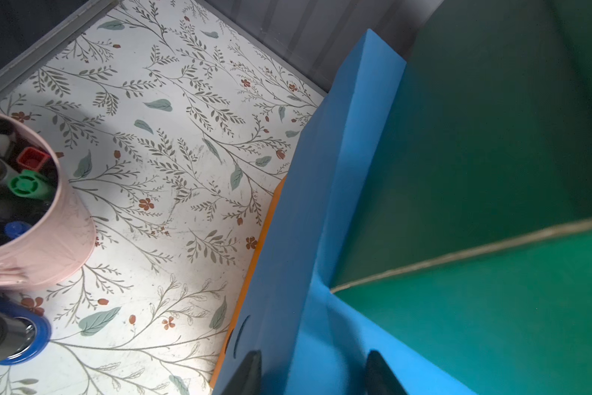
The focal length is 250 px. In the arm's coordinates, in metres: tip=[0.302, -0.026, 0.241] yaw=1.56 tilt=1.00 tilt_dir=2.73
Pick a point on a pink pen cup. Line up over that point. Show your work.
Pink pen cup: at (38, 259)
Spot straight below the gripper: (311, 364)
Gap right in the picture ≈ -0.132 m
Gap up in the picture ≈ 0.058 m
Picture right, in the arm's axes = (cos(yaw), sin(yaw)) = (cos(1.56), sin(1.56)) = (0.011, 1.000)
Picture up, in the arm's axes = (-sin(yaw), cos(yaw)) = (-1.000, 0.011)
Move = gap right × picture right + gap up × picture up = -0.132 × (0.011, 1.000) + 0.058 × (-1.000, 0.011) = (-0.059, -0.131) m
New position = tip + move = (0.302, -0.026) + (-0.059, -0.131) = (0.243, -0.157) m
Length of the move = √((-0.059)² + (-0.131)²) = 0.144 m
Lined up already (within 0.02 m)? 0.144 ≥ 0.02, so no
